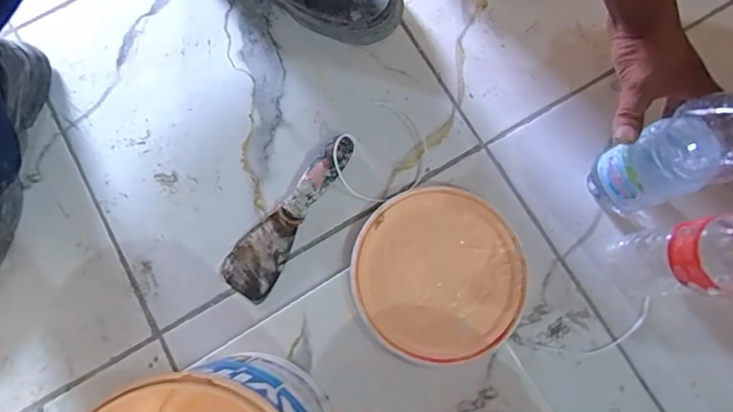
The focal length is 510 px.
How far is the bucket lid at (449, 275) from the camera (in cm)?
52.4
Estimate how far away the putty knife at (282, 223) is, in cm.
53.4
